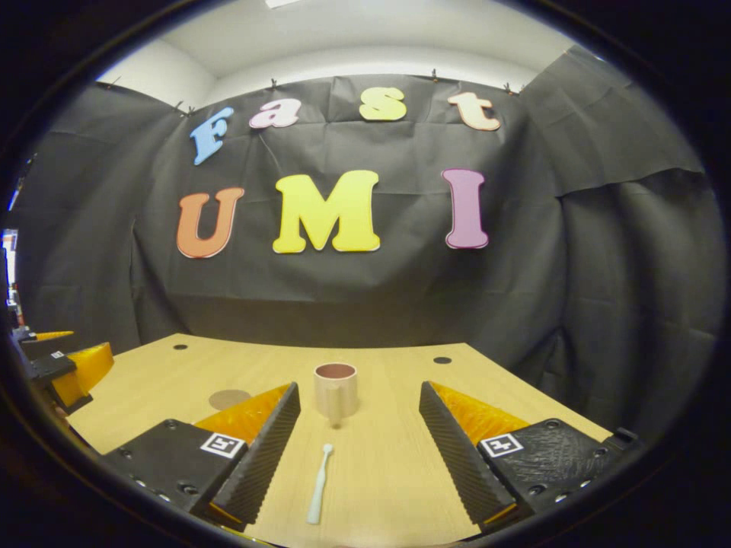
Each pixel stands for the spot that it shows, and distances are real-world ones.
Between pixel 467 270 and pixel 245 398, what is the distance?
2.466 ft

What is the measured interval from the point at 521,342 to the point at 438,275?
44.7cm

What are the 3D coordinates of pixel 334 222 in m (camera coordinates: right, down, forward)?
(-0.100, -0.190, 0.776)

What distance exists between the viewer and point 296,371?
0.56 metres

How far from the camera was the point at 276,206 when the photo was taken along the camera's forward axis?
2.567 feet

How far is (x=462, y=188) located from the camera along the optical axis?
73.8cm

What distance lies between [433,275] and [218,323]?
2.553ft

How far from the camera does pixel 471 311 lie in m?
0.78

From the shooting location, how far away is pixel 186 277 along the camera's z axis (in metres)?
0.74

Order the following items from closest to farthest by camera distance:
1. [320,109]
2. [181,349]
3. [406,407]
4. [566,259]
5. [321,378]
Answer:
1. [321,378]
2. [406,407]
3. [181,349]
4. [566,259]
5. [320,109]

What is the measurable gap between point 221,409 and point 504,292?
901 millimetres

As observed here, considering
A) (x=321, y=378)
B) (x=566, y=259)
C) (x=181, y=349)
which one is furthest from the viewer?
(x=566, y=259)

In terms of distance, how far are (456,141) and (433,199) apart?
33.4 centimetres

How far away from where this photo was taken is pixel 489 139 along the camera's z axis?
0.74m

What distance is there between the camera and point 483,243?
74.3cm

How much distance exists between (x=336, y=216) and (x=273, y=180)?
29.7 centimetres

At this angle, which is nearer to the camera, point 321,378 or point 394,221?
point 321,378

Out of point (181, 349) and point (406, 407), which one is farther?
point (181, 349)

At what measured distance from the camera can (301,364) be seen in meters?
0.62

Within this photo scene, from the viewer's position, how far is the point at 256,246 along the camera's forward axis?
0.77 meters

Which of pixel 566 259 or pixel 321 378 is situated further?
pixel 566 259

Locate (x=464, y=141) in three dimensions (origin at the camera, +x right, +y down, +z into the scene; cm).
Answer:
(38.9, -59.0, 76.8)

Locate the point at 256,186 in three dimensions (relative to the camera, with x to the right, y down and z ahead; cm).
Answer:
(-40.1, -36.7, 78.3)
